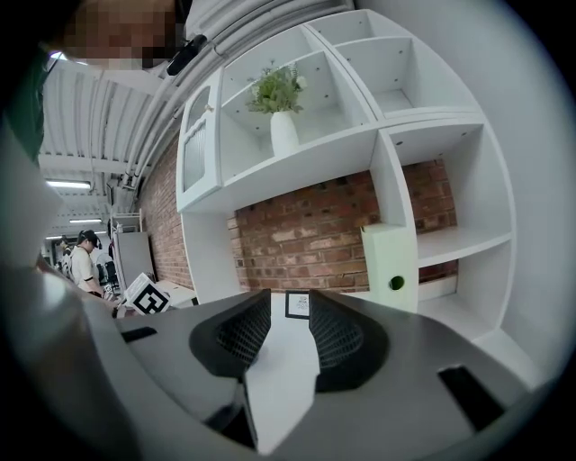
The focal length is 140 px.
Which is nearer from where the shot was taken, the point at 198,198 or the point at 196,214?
the point at 198,198

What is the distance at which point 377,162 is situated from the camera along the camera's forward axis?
0.920 ft

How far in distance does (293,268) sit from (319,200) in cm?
33.8

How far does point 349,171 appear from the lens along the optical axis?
0.418m

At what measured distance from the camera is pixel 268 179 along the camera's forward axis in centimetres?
38.4

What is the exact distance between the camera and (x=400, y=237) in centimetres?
18.0

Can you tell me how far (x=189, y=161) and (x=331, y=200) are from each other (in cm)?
60.1

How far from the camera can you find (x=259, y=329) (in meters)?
0.090

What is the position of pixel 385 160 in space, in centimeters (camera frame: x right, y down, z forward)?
(19.0, -12.5, 21.9)

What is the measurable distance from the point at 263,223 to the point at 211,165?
0.390m

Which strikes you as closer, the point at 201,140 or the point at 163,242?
the point at 201,140

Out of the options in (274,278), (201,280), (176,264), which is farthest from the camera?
(176,264)

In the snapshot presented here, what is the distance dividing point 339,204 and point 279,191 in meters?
0.249

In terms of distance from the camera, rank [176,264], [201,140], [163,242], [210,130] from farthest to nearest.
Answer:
1. [163,242]
2. [176,264]
3. [201,140]
4. [210,130]

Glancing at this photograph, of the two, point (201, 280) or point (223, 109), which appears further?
point (201, 280)

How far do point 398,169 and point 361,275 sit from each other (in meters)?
0.455

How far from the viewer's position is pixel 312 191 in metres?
0.576

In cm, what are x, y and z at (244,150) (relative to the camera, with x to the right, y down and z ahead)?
(-17.3, -28.8, 48.3)

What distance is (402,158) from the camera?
0.292 m

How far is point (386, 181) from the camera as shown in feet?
0.828

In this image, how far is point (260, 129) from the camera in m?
0.549

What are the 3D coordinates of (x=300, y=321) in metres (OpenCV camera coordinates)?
(0.045, 0.381, 0.463)

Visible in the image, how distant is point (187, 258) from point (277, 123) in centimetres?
60.1
